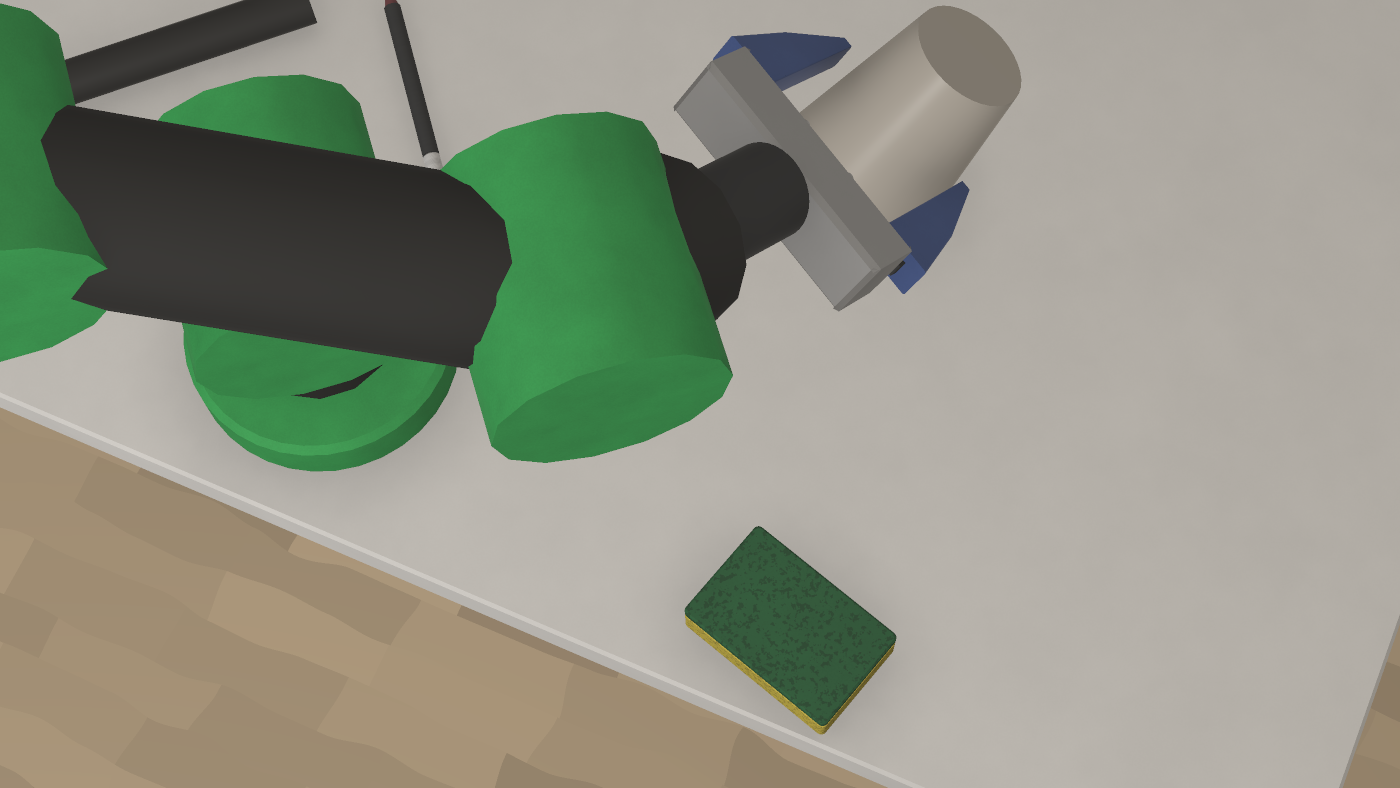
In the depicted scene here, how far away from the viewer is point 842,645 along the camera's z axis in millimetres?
1207

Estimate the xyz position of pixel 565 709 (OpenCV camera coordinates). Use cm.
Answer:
(-11.9, 27.9, 212.9)

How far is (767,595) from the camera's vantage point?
1216mm

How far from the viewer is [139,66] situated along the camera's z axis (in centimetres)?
133.0

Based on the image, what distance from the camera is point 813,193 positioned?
115.4cm

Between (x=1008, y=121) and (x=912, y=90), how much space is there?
0.462 feet

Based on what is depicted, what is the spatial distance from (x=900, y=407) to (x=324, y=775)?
99.6cm

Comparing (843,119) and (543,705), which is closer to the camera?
(843,119)

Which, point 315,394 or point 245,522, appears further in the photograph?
point 245,522

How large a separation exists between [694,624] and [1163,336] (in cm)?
30.0

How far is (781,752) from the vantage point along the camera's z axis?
2.113 m

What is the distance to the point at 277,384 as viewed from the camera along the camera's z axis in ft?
3.827

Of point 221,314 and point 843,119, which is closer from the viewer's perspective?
point 221,314

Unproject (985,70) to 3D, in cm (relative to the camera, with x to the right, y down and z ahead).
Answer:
(14.5, -16.4, 122.1)

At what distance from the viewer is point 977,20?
124.0 cm

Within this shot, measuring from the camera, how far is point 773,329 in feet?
4.248

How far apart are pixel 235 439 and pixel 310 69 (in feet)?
0.737
